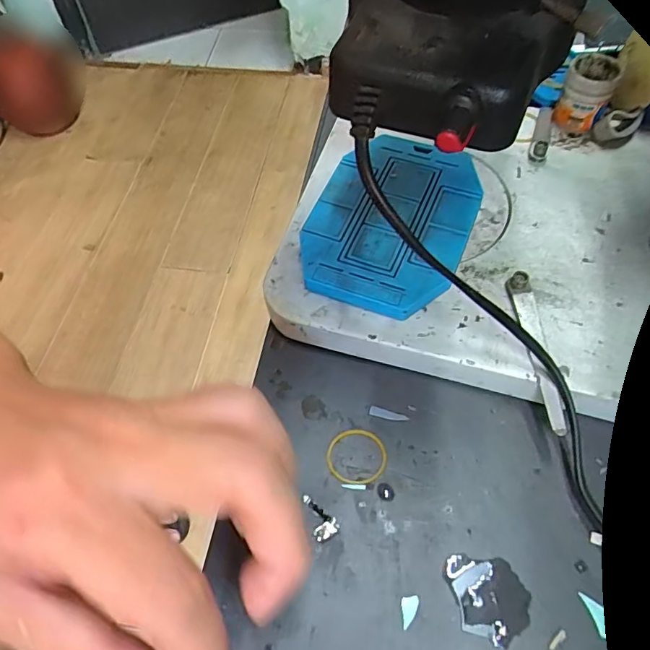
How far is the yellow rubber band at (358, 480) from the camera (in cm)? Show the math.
Edge pixels: (325, 457), (387, 457)
True size: about 3.1 cm
Size in the image = 387 - 325 = 62 px
Focal length: about 500 px
Distance from the camera = focal length * true size / size in the image = 500 * 3.1 / 62 = 25.0 cm
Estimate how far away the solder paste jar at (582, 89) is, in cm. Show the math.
Edge pixels: (604, 54), (564, 133)
True size: about 5.5 cm
Size in the image = sqrt((604 - 564)^2 + (133 - 54)^2) = 89 px
Distance from the camera = focal length * true size / size in the image = 500 * 5.5 / 89 = 30.9 cm
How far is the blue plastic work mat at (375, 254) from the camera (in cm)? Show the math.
Edge pixels: (415, 142), (360, 308)
True size: about 9.9 cm
Size in the image = sqrt((415 - 360)^2 + (308 - 142)^2) = 175 px
Distance from the camera = focal length * true size / size in the image = 500 * 9.9 / 175 = 28.3 cm
